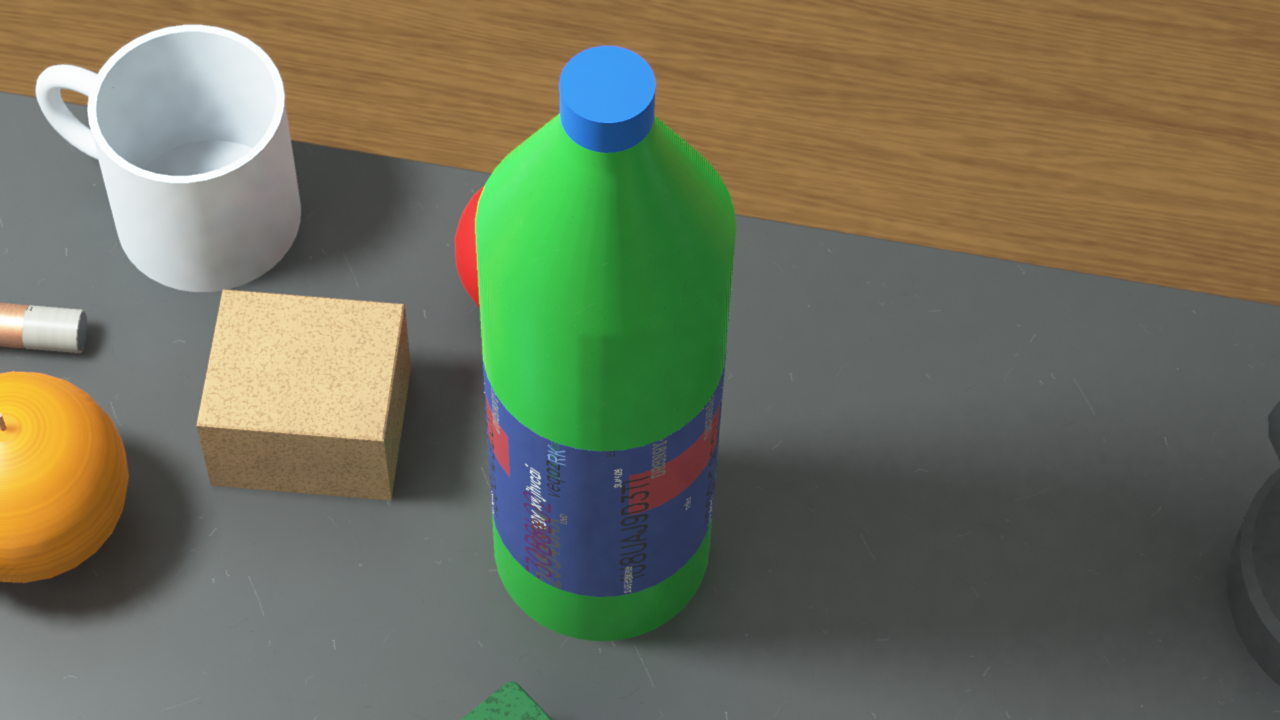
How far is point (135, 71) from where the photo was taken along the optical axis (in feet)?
3.855

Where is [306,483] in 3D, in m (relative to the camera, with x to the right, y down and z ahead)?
(-0.136, 0.050, 1.140)

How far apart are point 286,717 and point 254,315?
163mm

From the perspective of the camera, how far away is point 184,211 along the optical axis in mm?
1146

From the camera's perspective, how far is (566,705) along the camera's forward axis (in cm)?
110.1

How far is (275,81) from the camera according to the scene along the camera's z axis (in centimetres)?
115.5

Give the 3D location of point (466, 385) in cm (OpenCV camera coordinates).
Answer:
(-7.3, 1.1, 117.7)

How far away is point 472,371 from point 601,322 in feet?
0.894

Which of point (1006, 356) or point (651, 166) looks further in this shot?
point (1006, 356)

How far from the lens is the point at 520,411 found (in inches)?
38.66

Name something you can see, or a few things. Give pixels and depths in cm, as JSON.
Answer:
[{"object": "bottle", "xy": [604, 355], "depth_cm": 92.8}, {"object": "mug", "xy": [188, 130], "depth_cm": 122.6}]

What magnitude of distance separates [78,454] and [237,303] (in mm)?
98

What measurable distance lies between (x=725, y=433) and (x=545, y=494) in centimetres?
16.2

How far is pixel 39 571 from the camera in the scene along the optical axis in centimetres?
108.9

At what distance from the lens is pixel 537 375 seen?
95.1cm

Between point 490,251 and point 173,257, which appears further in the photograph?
point 173,257

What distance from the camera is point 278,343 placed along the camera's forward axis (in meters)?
1.126

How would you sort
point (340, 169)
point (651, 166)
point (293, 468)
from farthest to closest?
point (340, 169) > point (293, 468) > point (651, 166)
